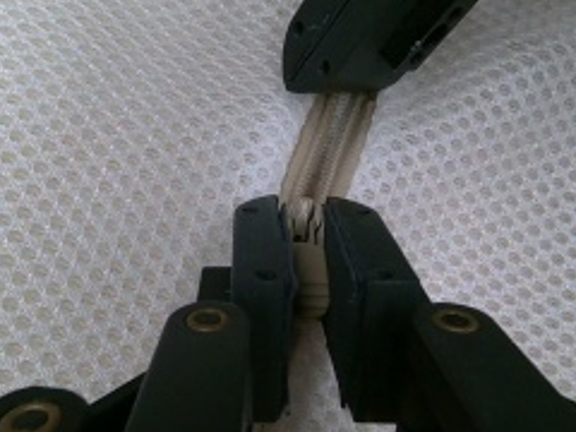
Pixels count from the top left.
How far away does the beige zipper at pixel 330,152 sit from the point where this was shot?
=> It's roughly 0.121 metres from the lens.
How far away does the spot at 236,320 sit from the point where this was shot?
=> It's roughly 0.066 metres from the lens.
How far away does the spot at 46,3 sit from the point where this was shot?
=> It's roughly 0.128 metres from the lens.
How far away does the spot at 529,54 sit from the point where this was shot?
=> It's roughly 0.137 metres from the lens.
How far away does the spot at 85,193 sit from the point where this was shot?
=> It's roughly 0.115 metres from the lens.
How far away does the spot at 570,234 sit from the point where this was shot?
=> It's roughly 0.124 metres from the lens.
